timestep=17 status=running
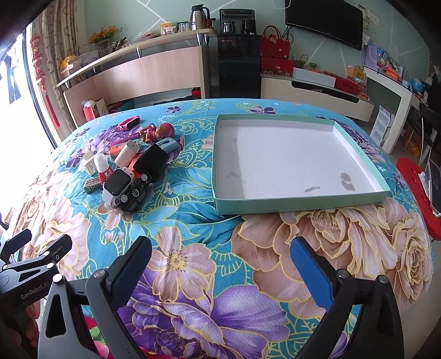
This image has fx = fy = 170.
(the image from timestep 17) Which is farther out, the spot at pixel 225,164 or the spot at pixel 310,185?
the spot at pixel 225,164

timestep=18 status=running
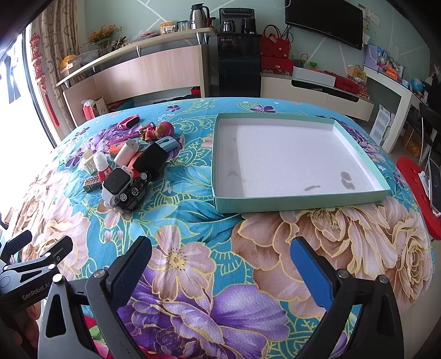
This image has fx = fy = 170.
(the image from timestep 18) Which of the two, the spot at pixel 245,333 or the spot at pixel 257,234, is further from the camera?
the spot at pixel 257,234

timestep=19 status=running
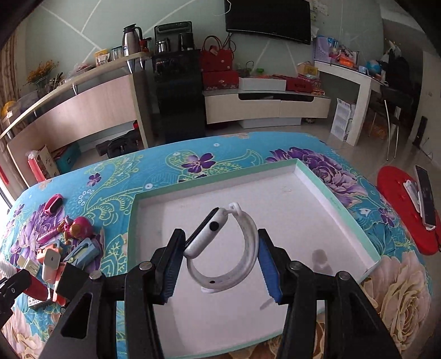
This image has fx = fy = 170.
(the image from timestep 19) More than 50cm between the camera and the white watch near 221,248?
no

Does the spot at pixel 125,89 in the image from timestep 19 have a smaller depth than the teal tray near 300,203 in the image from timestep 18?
no

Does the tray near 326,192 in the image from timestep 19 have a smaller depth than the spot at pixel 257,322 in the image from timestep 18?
no

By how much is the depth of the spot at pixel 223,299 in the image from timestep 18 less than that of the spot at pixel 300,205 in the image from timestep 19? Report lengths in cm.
11.3cm

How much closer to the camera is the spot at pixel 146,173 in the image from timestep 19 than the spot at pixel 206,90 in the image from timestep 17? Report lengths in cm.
73.8cm

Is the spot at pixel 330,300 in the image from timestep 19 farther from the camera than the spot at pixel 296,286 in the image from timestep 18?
no

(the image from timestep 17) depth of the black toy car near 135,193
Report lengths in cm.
20.9cm

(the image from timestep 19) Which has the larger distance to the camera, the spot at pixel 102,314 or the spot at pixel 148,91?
the spot at pixel 148,91

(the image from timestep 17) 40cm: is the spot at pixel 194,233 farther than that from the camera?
no

